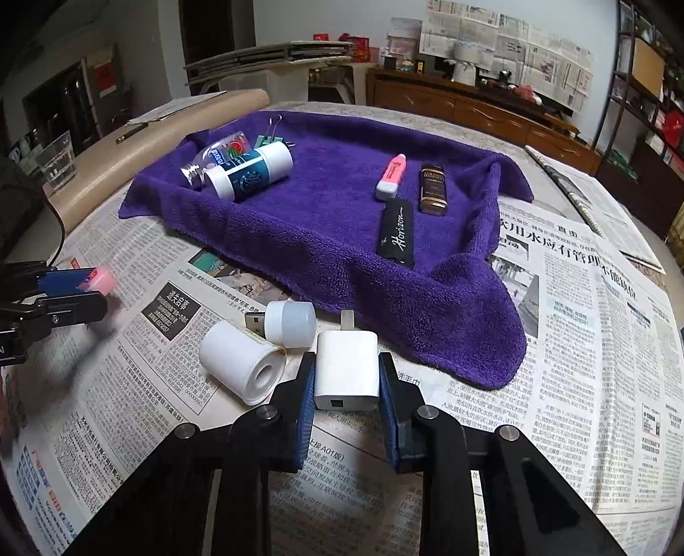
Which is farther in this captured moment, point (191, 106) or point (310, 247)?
point (191, 106)

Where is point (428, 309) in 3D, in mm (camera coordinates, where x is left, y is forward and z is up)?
(-37, 112, -13)

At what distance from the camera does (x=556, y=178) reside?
279 mm

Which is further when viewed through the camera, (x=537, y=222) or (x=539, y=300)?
(x=537, y=222)

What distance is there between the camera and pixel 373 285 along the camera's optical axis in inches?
4.77

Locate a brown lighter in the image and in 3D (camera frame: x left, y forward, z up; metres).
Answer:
[431, 187], at (-0.074, 0.209, 0.076)

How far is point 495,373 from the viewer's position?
0.115 metres

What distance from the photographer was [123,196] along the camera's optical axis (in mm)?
267

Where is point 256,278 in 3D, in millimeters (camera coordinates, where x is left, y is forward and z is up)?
(53, 162, 0)

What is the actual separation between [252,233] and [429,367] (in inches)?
4.68

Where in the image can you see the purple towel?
(332, 238)

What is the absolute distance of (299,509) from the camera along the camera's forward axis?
80mm

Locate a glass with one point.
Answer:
[57,161]

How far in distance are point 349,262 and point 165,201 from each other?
170mm

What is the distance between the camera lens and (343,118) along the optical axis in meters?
0.281

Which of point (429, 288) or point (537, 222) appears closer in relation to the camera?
point (429, 288)

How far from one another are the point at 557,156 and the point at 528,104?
16.53 inches

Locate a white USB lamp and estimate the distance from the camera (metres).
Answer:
(291, 321), 0.117 metres

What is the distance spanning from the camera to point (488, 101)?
4.510 feet

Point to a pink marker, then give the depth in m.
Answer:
[391, 176], 0.214 m

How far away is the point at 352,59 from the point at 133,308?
2212 millimetres

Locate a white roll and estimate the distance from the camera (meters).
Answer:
(240, 360), 0.099 meters

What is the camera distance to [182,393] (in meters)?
0.112
